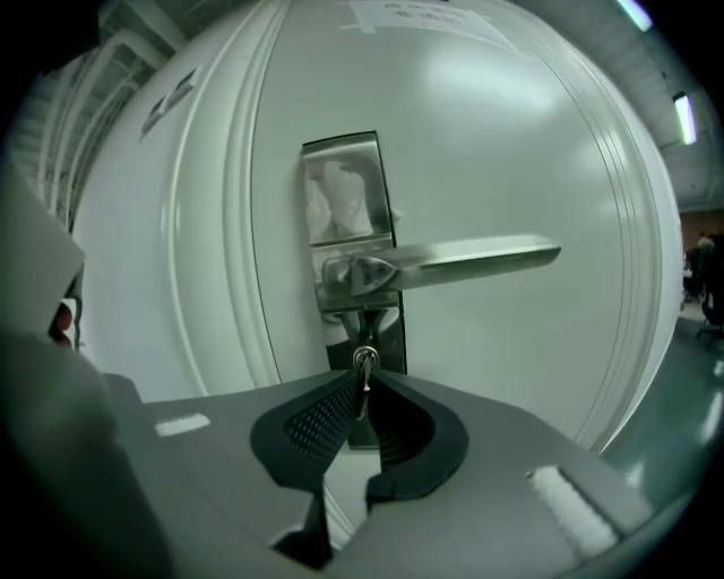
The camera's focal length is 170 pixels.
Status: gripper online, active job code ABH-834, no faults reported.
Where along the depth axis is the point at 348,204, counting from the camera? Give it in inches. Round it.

Roughly 5 inches from the viewpoint.

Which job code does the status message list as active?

The active job code is ABH-834.

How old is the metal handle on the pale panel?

The photo gives no way to tell how old the handle is.

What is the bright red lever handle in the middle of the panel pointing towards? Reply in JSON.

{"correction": "The lever handle is silver metal, not bright red", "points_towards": "the right side of the picture"}

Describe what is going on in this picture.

A gripper with dark, textured fingertips is holding a small metal item, which looks like a key, up to a metal handle plate on a pale door or panel. The view is rounded by a wide-angle lens. A room with a green floor and ceiling lights can be seen off to the right.

